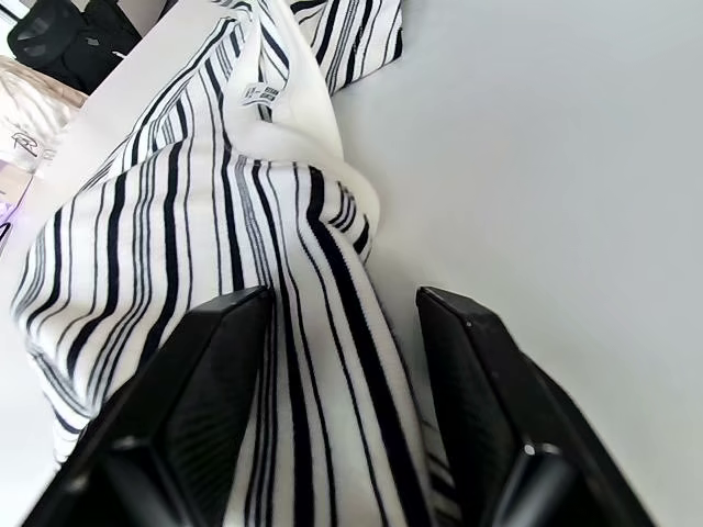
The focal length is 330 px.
In this image, the depth of the small printed label located at (260, 93) is roughly 15.7 centimetres.
The small printed label located at (260, 93) and the surface at (338, 340) sit about 13.1 centimetres from each other.
In terms of distance to the camera, between the surface at (208, 258) and the surface at (231, 138) the larger belongs to the surface at (231, 138).
By my estimate, the surface at (322, 225) is 10.8 centimetres from the camera.
Looking through the camera, the surface at (209, 271) is about 12.1 centimetres away.
The surface at (368, 265) has a depth from the camera of 10.8 centimetres.
Weighing the surface at (158, 278) against the surface at (338, 340) for camera distance, the nearer is the surface at (338, 340).
